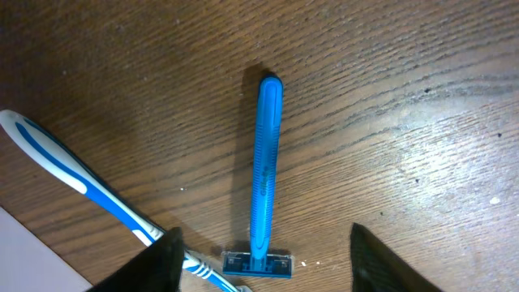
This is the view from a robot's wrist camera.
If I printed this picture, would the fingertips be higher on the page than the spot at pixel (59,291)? yep
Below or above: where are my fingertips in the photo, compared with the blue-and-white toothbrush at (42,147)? below
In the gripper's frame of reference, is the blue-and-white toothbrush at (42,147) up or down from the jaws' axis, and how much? up by 2.1 cm
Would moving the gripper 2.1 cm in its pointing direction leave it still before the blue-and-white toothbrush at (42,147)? yep
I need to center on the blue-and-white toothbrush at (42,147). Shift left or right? left
